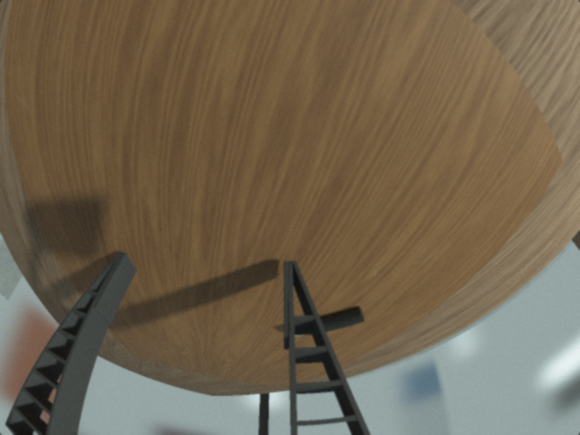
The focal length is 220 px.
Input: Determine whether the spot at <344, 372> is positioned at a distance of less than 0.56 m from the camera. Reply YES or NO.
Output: YES
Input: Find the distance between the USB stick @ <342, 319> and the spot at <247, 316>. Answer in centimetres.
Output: roughly 6.2 cm
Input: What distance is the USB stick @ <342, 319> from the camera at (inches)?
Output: roughly 5.0 in
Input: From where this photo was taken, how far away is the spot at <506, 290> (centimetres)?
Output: roughly 15.6 cm
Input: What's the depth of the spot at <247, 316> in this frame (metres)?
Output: roughly 0.138 m
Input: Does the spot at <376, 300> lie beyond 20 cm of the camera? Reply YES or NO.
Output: NO
